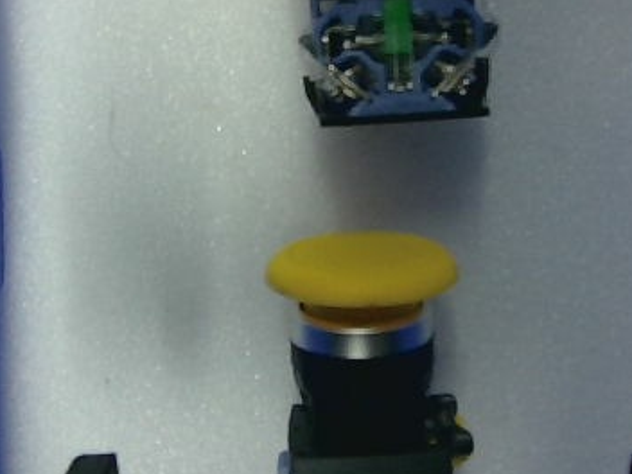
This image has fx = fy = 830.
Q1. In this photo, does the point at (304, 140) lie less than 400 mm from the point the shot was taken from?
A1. Yes

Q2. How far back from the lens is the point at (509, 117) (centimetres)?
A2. 18.3

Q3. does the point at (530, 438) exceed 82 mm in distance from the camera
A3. Yes

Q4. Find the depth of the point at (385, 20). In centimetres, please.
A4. 15.1

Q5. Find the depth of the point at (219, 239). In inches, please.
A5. 7.5

